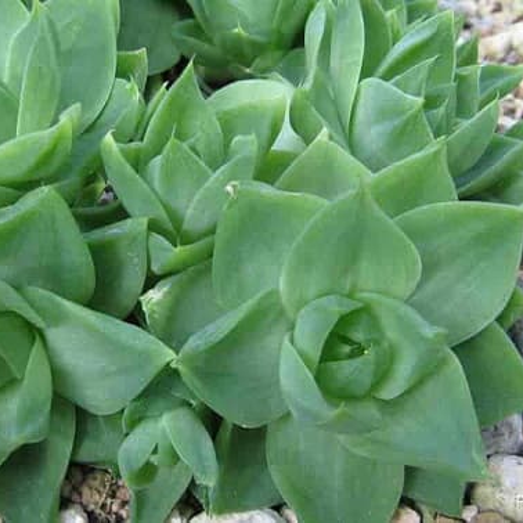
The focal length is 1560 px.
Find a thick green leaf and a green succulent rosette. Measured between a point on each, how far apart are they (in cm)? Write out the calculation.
Thick green leaf: pixel (96, 353), depth ≈ 34.4 cm
Green succulent rosette: pixel (195, 162), depth ≈ 35.3 cm
Difference across the image ≈ 4.8 cm
Depth difference = 35.3 - 34.4 = 0.9 cm
Total distance = √(difference across the image² + depth difference²) = √(4.8² + 0.9²) = 4.9 cm
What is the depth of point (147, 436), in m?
0.35
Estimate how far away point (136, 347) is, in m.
0.34
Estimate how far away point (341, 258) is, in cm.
33.4
